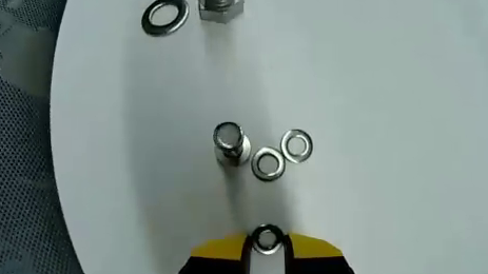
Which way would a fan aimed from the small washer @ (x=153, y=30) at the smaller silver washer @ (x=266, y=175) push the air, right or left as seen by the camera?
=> right
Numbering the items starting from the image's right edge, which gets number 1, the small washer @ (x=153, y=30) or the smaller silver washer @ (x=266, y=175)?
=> the smaller silver washer
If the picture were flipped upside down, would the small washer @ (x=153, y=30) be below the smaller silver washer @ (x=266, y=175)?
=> yes
